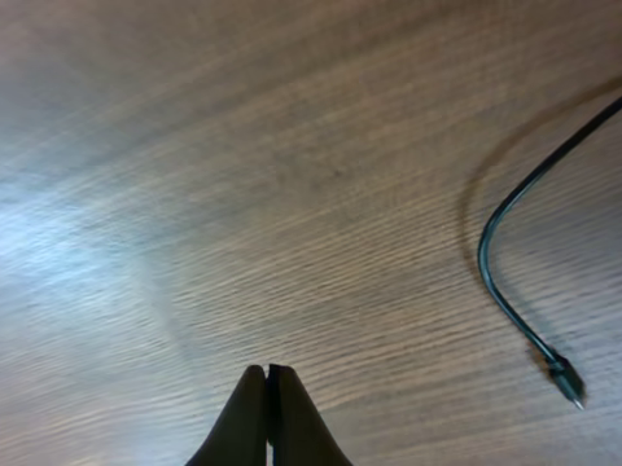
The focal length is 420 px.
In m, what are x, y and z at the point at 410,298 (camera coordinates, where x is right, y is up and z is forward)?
(0.043, -0.029, 0.192)

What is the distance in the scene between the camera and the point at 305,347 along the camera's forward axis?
0.20m

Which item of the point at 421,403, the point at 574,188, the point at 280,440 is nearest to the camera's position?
the point at 280,440

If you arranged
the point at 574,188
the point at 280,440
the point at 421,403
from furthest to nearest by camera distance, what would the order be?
the point at 421,403, the point at 574,188, the point at 280,440

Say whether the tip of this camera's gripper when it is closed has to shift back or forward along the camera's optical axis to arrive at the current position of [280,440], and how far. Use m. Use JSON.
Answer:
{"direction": "back", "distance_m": 0.032}

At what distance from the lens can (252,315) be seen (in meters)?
0.20

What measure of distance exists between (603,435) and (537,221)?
4.08 inches

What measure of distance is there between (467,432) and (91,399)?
7.47 inches

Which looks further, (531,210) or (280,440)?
(531,210)

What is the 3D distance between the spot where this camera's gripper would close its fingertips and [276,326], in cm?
10.4

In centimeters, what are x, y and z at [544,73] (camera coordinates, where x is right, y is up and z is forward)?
(9.0, 6.2, 17.0)

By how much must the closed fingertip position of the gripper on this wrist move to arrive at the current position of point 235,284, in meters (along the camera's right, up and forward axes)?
(-0.027, 0.011, 0.100)

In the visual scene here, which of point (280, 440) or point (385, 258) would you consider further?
point (385, 258)

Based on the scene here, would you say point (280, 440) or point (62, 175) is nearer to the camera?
point (280, 440)

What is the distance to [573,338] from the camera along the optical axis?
7.53 inches

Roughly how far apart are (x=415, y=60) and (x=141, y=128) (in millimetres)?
120

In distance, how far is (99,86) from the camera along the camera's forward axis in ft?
0.59

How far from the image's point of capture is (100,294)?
20.0cm

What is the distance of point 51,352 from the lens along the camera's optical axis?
0.685ft

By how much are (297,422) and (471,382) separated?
156 millimetres

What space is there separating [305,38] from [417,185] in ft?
0.25

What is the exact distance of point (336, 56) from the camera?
17.2cm

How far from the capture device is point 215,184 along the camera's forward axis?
0.18 meters

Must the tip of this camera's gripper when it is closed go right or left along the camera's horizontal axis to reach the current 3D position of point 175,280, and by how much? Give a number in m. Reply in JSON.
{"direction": "left", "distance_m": 0.056}

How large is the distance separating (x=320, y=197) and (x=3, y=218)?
158 millimetres

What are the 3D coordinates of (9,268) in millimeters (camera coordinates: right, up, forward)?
(-154, -18, 200)

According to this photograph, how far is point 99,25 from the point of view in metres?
0.17
